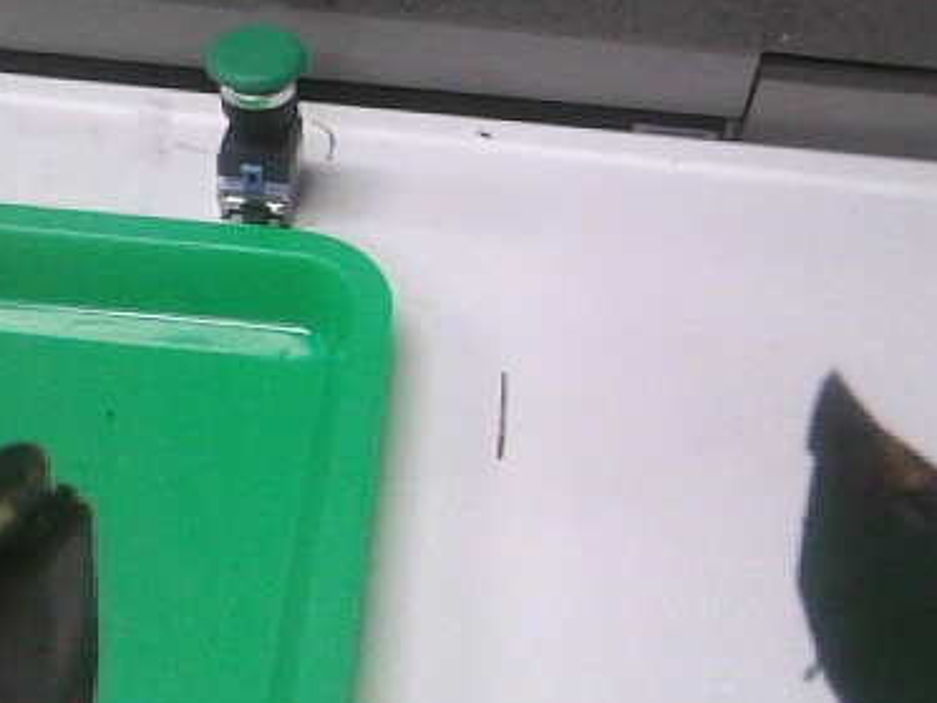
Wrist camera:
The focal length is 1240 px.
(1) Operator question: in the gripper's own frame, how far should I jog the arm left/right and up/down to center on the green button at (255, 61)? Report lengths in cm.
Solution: 6.5 cm left and 5.0 cm down.
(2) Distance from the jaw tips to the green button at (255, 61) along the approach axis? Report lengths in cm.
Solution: 35.6 cm.
